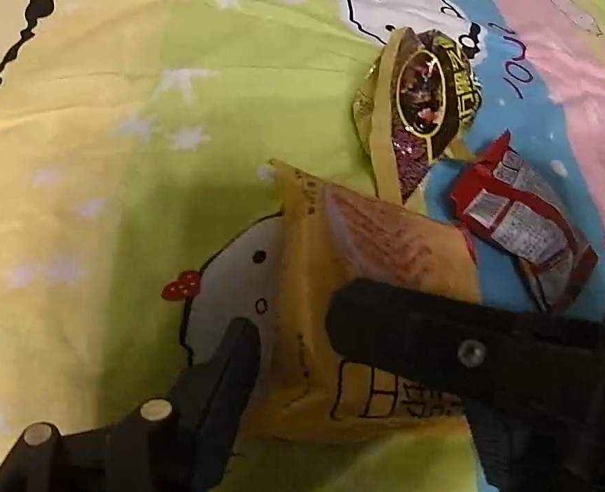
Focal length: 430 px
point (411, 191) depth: 150 millimetres
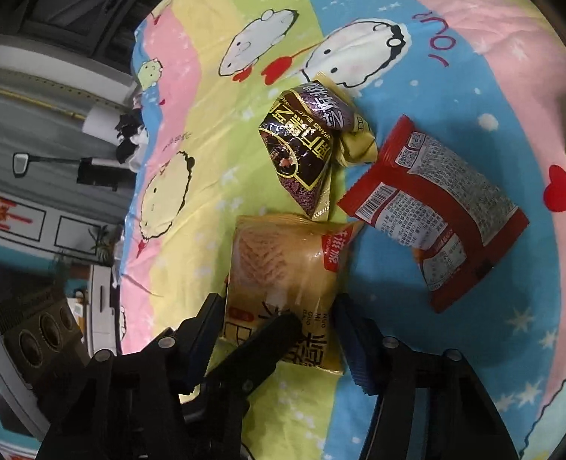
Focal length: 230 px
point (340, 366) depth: 99 millimetres
